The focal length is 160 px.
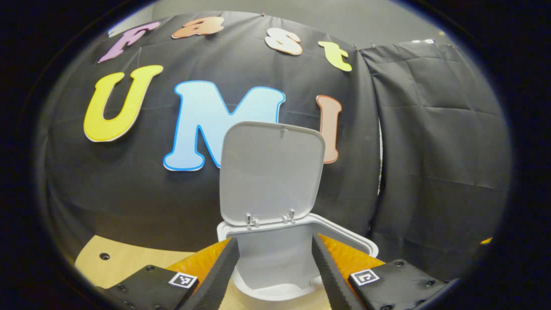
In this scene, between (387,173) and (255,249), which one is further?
(387,173)

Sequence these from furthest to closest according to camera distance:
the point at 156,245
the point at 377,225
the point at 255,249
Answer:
1. the point at 377,225
2. the point at 156,245
3. the point at 255,249

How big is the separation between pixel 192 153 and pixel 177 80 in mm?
311

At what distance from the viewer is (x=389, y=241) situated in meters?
0.57

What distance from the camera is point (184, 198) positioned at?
0.45m

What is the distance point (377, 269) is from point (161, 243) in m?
0.68

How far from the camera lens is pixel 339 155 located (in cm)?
72.8

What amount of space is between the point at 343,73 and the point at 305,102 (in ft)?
1.44

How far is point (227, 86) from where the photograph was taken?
1.667ft

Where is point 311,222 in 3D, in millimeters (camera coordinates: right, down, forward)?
(77, 161, 305)

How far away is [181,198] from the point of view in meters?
0.45

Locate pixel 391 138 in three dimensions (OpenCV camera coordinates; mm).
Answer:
(685, -129, 760)

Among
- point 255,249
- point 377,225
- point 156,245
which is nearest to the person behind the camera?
point 255,249

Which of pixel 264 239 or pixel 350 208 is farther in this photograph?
pixel 350 208

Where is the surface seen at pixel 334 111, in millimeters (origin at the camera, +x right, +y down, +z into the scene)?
(280, -242, 708)

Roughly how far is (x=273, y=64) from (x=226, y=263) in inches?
28.74

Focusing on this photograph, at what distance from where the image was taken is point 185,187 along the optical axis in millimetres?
450

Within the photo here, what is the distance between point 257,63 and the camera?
55.4 centimetres

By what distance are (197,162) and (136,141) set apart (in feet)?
0.79

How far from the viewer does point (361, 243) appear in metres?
0.18

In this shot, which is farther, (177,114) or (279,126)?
(177,114)

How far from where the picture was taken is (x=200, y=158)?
457mm

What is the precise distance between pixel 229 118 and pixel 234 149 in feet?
0.90
